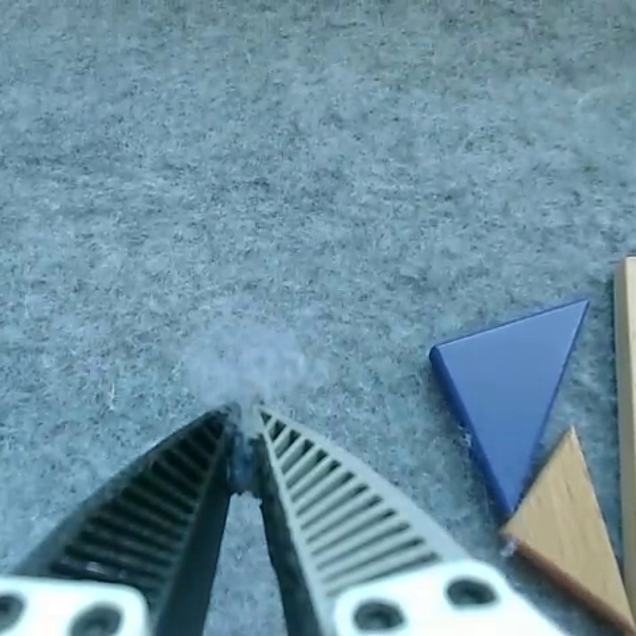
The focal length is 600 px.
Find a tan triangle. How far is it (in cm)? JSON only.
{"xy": [558, 530], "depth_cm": 14.3}
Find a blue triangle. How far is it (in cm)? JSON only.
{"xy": [500, 374], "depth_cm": 15.9}
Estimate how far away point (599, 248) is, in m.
0.182
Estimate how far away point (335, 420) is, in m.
0.165
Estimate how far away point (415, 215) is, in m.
0.191
